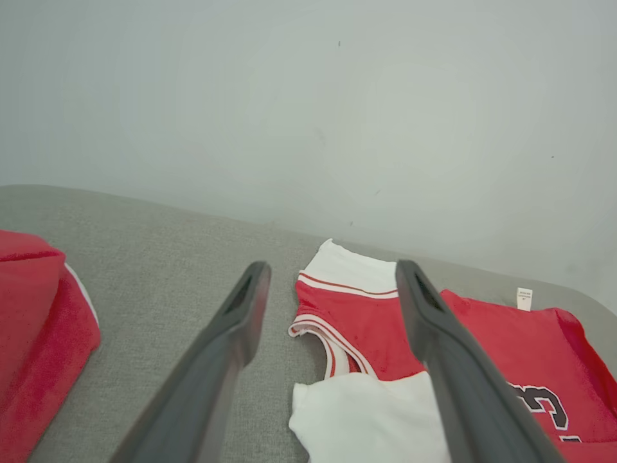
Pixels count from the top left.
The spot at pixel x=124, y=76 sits 0.522 m from the camera.
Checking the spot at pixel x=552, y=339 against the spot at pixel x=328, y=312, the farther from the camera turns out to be the spot at pixel x=552, y=339.
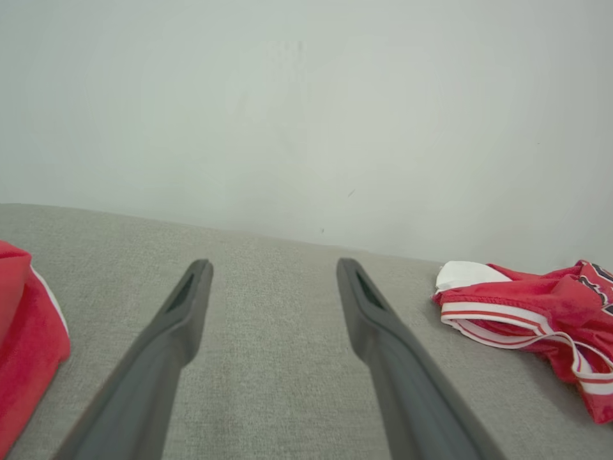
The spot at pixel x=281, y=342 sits 0.236 m from the camera.
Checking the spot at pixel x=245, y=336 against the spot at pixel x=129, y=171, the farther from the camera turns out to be the spot at pixel x=129, y=171.
